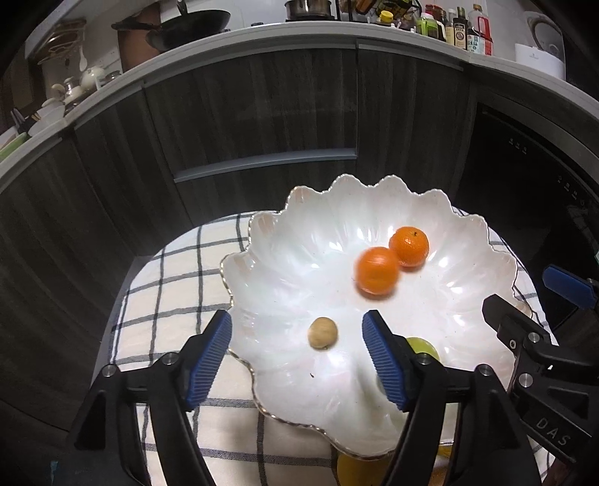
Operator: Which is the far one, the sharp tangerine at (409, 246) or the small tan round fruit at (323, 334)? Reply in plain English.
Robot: Ranking the sharp tangerine at (409, 246) and the small tan round fruit at (323, 334) by depth, the farther comes out as the sharp tangerine.
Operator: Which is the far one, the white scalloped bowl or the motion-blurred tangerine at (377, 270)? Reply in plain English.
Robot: Ranking the white scalloped bowl and the motion-blurred tangerine at (377, 270) by depth, the farther comes out as the white scalloped bowl.
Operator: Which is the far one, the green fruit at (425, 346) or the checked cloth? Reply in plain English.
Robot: Ranking the green fruit at (425, 346) and the checked cloth by depth, the farther comes out as the checked cloth.
